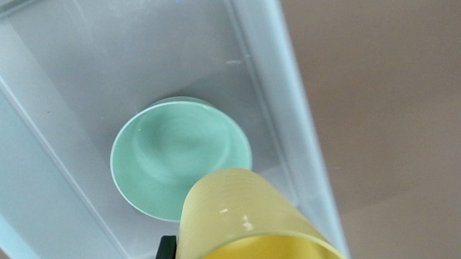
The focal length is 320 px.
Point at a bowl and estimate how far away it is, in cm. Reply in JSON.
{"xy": [180, 159], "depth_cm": 31.7}
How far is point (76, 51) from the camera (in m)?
0.27
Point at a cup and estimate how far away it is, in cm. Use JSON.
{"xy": [262, 254], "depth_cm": 21.1}
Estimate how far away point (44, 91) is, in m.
0.29
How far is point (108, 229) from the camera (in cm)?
36.1
